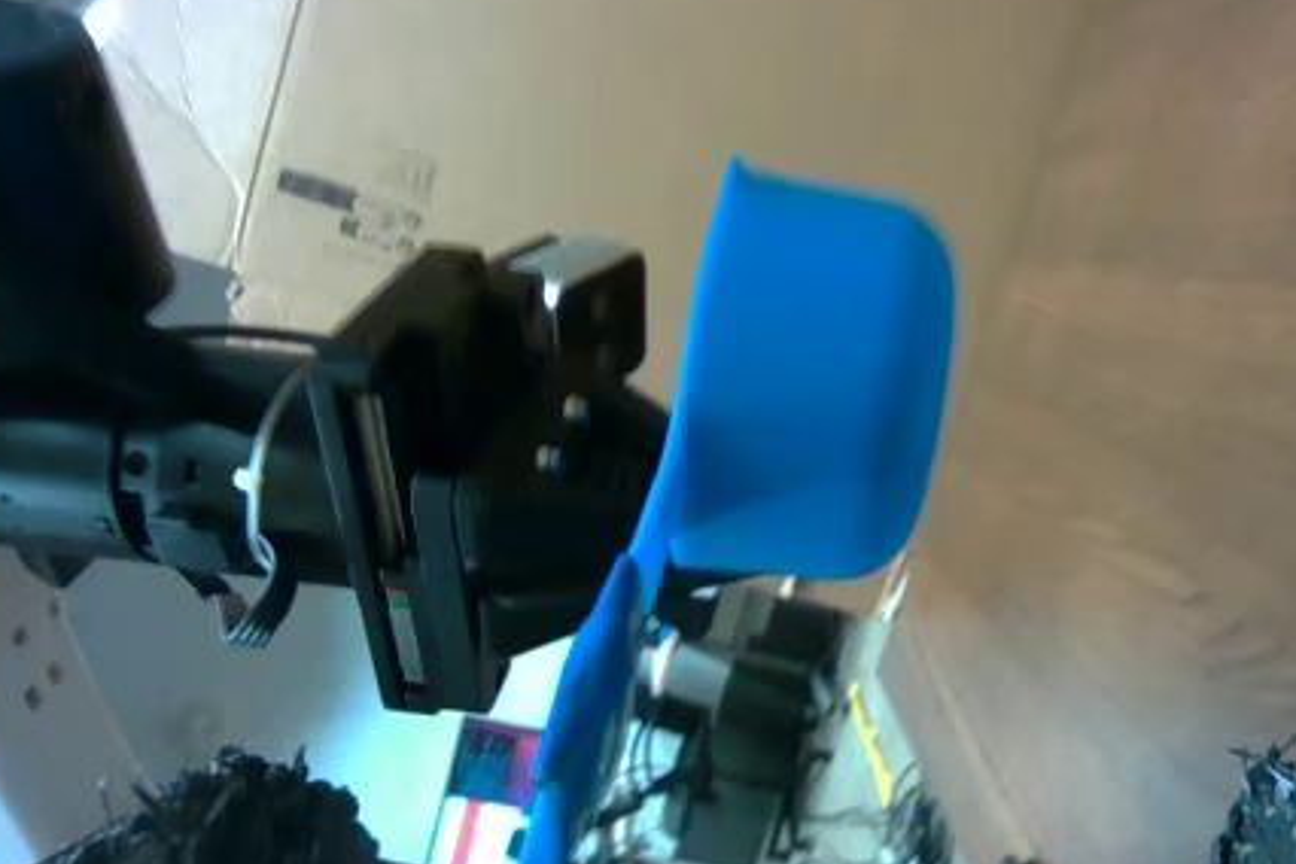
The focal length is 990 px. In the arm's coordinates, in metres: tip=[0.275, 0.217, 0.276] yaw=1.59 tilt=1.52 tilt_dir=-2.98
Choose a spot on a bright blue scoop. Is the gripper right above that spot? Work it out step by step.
Bright blue scoop: pixel (789, 494)
Going straight down, the gripper lands: right of the picture
Offset right in the picture ≈ -0.020 m
Offset up in the picture ≈ 0.083 m
Picture right, in the arm's axes = (cos(yaw), sin(yaw)) = (cos(1.59), sin(1.59)) = (-0.019, 1.000)
Picture up, in the arm's axes = (-sin(yaw), cos(yaw)) = (-1.000, -0.019)
Move = offset right × picture right + offset up × picture up = -0.020 × (-0.019, 1.000) + 0.083 × (-1.000, -0.019) = (-0.083, -0.022) m
Goal = tip + move = (0.275, 0.217) + (-0.083, -0.022) = (0.192, 0.195) m
Distance to move = √((-0.083)² + (-0.022)²) = 0.086 m
Lined up (within 0.02 m)? 0.086 ≥ 0.02, so no
